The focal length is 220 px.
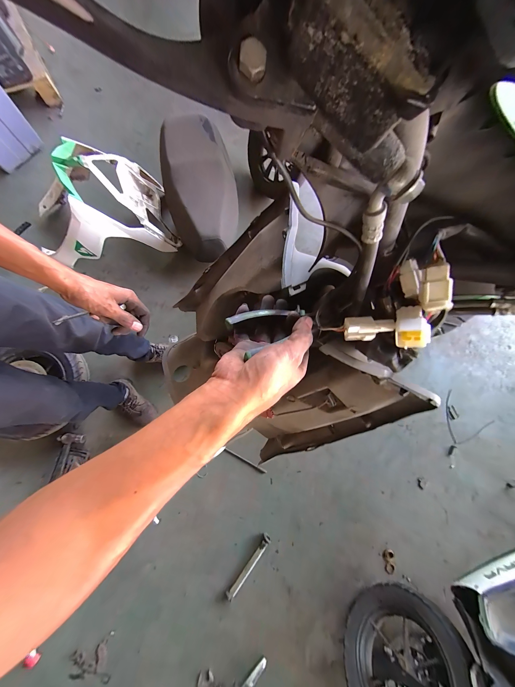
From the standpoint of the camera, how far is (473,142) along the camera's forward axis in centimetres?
16.0

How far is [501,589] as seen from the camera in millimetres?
701

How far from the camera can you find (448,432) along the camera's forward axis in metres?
1.151

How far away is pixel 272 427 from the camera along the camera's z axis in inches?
17.68

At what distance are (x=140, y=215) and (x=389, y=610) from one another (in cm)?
197.7

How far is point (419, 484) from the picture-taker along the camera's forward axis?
3.563 feet

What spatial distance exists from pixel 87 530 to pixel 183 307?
1.539 ft

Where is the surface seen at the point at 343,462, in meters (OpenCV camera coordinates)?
(0.416, 0.572, 1.053)

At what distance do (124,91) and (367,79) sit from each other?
2.022m

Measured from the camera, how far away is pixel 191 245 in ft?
3.692

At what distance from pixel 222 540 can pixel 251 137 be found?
1.971m

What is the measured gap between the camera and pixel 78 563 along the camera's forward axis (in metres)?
0.143

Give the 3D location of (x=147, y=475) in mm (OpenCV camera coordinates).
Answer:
(-83, 99, 164)

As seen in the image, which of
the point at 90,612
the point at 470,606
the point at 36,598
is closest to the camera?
the point at 36,598

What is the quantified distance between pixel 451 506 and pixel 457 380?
2.089ft

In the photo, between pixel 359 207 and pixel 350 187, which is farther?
pixel 359 207

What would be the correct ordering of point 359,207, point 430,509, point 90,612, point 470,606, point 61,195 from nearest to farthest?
point 359,207
point 470,606
point 90,612
point 430,509
point 61,195

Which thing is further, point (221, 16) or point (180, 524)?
point (180, 524)

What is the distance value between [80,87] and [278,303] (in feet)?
6.866

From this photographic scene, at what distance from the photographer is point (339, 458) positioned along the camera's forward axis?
107.2 centimetres

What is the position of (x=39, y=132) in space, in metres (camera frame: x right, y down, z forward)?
(-1.302, -1.259, 1.304)

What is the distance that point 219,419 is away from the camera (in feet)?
0.586

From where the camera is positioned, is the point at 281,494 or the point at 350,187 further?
the point at 281,494
